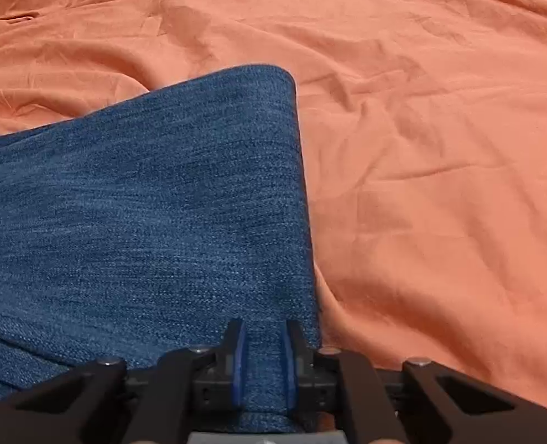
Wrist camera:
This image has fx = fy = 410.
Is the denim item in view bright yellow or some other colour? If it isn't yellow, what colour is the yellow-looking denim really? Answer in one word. Blue
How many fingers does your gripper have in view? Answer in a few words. Two fingers
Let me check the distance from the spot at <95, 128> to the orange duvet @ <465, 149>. 0.226 m
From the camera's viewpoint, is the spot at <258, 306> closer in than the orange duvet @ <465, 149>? yes
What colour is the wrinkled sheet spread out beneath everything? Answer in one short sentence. The wrinkled sheet is orange.
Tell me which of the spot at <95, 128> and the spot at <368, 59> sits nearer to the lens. the spot at <95, 128>
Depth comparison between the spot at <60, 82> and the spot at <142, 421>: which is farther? the spot at <60, 82>
